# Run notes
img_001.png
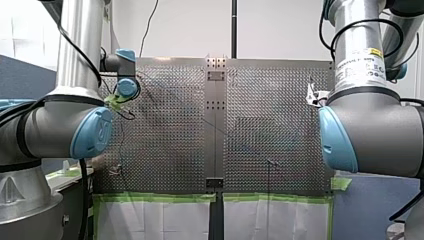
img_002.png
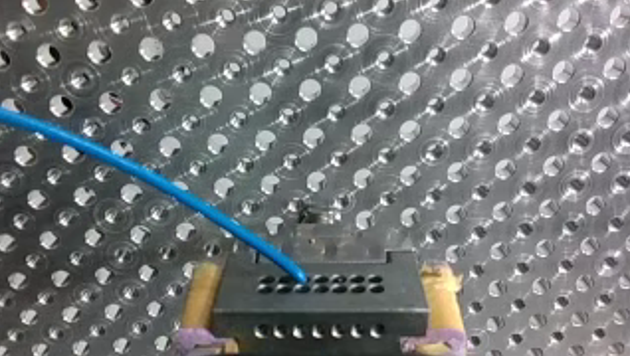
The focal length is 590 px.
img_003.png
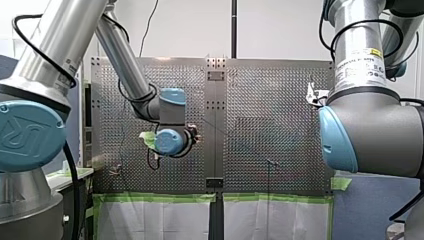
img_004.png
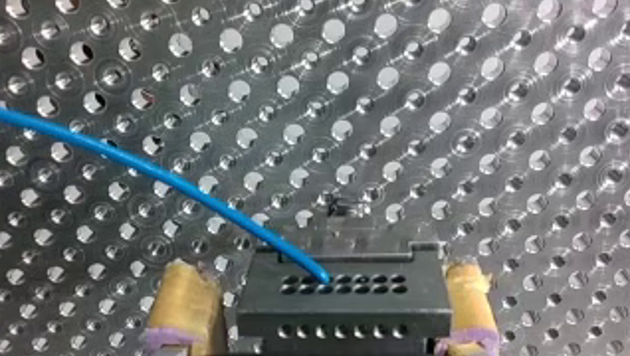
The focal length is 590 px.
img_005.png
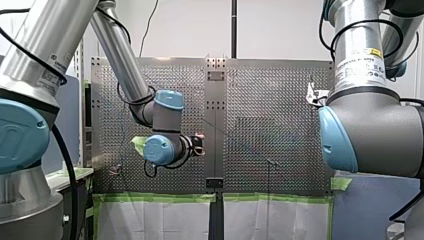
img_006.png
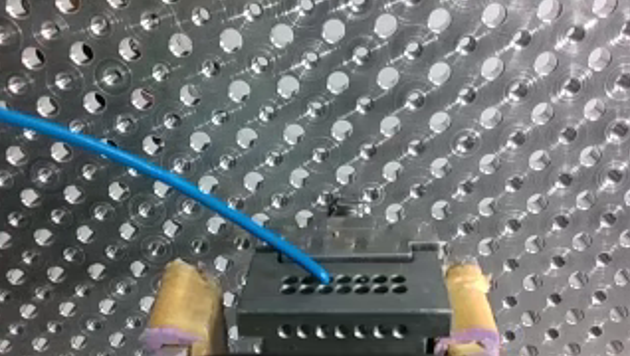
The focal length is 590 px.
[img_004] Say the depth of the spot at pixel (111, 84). 9.5 inches
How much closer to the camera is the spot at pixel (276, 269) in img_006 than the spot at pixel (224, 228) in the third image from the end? 5.3 inches
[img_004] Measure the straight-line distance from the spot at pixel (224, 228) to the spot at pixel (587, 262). 6.3 inches
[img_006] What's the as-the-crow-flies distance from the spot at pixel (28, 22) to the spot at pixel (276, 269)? 6.5 inches
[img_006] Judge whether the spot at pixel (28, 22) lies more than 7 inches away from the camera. yes
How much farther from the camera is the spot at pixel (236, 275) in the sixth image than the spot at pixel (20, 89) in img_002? 1.5 inches
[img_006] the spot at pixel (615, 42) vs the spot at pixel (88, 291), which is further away the spot at pixel (88, 291)
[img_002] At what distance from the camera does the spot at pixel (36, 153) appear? 9.7 inches
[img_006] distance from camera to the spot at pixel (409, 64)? 9.1 inches
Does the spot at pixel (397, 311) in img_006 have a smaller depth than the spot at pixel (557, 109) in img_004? yes
